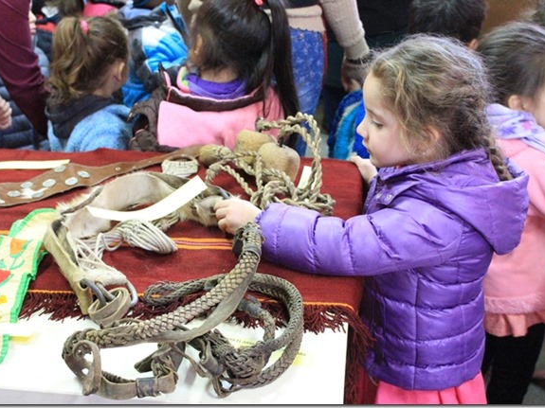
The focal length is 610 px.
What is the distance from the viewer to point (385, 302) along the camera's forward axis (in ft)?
3.52

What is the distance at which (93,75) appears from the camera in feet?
5.62

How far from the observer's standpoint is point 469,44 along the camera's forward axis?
5.84 ft

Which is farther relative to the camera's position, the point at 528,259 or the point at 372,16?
the point at 372,16

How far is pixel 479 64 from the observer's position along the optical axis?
1.02m

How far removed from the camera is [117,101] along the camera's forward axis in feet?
6.22

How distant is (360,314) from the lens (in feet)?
3.79

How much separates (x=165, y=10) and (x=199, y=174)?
3.74 feet

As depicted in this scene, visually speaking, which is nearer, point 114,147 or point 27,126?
point 114,147

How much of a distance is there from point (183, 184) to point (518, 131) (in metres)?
0.71

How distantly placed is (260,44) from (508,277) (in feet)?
2.65

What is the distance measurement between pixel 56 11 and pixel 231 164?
4.76 feet

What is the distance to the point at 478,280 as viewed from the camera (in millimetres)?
1059

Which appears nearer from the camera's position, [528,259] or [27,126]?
[528,259]

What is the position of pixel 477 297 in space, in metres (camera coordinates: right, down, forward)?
(0.37, 0.17, 1.09)

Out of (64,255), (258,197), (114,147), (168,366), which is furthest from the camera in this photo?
(114,147)

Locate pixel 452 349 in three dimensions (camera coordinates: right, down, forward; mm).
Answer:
(319, 258, 1083)

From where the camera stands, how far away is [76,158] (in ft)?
4.70

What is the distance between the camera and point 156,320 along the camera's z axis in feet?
2.43

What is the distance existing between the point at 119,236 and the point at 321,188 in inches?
17.9

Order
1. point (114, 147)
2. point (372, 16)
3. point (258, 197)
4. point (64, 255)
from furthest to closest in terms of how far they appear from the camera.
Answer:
point (372, 16), point (114, 147), point (258, 197), point (64, 255)

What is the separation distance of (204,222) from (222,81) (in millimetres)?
547

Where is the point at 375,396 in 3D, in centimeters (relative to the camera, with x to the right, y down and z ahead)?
(20, 37, 117)
